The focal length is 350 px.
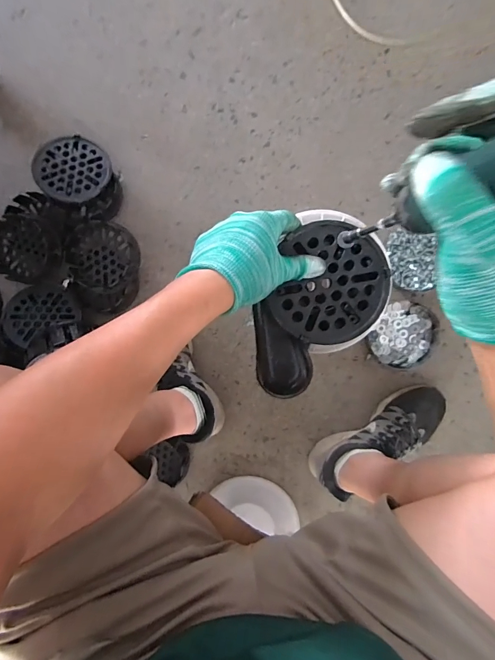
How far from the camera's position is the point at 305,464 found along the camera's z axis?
2.406 feet

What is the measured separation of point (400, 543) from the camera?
14.13 inches

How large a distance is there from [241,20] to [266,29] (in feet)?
0.160

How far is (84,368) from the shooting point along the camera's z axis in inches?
9.40

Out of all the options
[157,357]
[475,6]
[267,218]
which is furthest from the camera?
[475,6]

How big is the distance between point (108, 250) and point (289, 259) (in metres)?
0.440

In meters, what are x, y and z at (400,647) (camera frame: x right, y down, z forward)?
(0.140, 0.289, 0.317)

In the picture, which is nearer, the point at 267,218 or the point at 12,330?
the point at 267,218

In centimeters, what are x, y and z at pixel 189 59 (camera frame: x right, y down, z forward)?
(-10.7, -50.7, 65.0)

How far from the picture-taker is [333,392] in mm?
719

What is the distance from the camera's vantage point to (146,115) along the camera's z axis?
0.674m

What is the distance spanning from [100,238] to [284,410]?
0.498m

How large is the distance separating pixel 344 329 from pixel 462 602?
0.871 feet

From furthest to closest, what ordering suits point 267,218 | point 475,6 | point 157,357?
point 475,6
point 267,218
point 157,357

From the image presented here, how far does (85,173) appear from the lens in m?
0.633

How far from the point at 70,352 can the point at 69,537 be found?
0.172 m

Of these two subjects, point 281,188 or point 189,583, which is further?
point 281,188

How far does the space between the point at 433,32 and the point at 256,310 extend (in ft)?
2.019

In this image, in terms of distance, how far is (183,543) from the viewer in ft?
1.280

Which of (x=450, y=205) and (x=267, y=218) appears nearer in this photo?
(x=450, y=205)

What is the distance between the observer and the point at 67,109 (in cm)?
67.8

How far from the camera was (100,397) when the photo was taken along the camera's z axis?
240 millimetres

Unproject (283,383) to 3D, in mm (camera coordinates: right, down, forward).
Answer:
(47, 70, 452)
